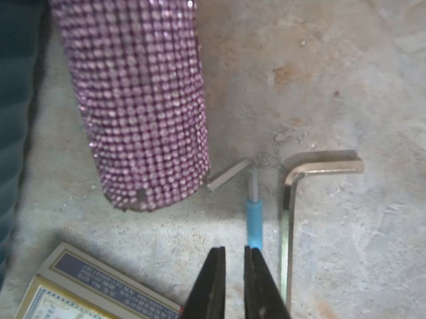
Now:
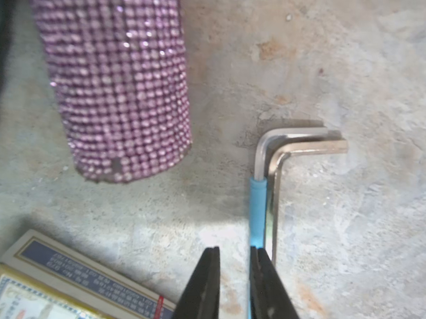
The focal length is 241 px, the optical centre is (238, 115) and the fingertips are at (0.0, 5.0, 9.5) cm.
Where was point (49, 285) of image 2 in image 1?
[80, 296]
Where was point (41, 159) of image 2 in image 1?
[71, 179]
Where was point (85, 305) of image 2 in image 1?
[112, 316]
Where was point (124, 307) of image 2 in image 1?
[148, 318]
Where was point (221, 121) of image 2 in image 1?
[238, 142]
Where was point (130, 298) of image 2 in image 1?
[153, 309]
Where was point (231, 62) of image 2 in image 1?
[247, 87]
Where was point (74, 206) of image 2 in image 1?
[102, 221]
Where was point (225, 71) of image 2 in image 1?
[241, 95]
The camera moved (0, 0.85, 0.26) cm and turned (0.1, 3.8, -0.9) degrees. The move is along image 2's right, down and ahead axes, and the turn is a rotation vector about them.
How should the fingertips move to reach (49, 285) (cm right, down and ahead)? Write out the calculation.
In image 1: (80, 296)
Lens distortion: small, but non-square pixels can throw off triangulation
Depth by eye ≈ 9.8 cm
Right of the camera ≈ -7.8 cm
Down from the camera ≈ 6.5 cm
Offset = (right, down, depth) − fingertips = (-7.8, 6.5, 9.8) − (0.0, 5.0, 9.5) = (-7.8, 1.5, 0.3) cm
Is that point where the fingertips would close? no
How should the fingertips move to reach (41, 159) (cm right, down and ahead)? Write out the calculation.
In image 1: (71, 179)
Lens distortion: small, but non-square pixels can throw off triangulation
Depth by eye ≈ 9.9 cm
Right of the camera = (x − centre x) × depth ÷ focal length = (41 − 238) × 9.9 ÷ 241 = -8.1 cm
Down from the camera = (y − centre y) × depth ÷ focal length = (159 − 115) × 9.9 ÷ 241 = 1.8 cm
Offset = (right, down, depth) − fingertips = (-8.1, 1.8, 9.9) − (0.0, 5.0, 9.5) = (-8.1, -3.2, 0.4) cm
Is that point where the fingertips would close? no
